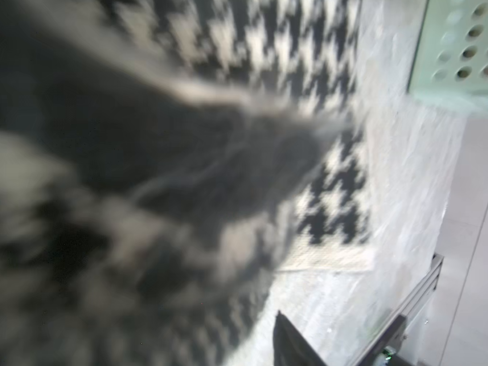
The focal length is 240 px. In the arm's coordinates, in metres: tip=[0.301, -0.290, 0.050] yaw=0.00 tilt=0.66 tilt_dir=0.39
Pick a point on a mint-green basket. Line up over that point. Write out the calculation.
Mint-green basket: pixel (471, 72)
Spot straight below the gripper: (169, 275)
Gap right in the image ≈ 0.256 m
Gap up in the image ≈ 0.105 m
Image right, in the arm's axes = (cos(yaw), sin(yaw)) = (cos(0.00), sin(0.00)) = (1.000, 0.000)
Image up, in the arm's axes = (-sin(yaw), cos(yaw)) = (0.000, 1.000)
Move = gap right * image right + gap up * image up = 0.256 * (1.000, 0.000) + 0.105 * (0.000, 1.000) = (0.256, 0.105) m
Goal = tip + move = (0.301, -0.290) + (0.256, 0.105) = (0.557, -0.185) m
Distance to move = sqrt(0.256^2 + 0.105^2) = 0.277 m
Already lined up (within 0.02 m)? 0.277 >= 0.02, so no
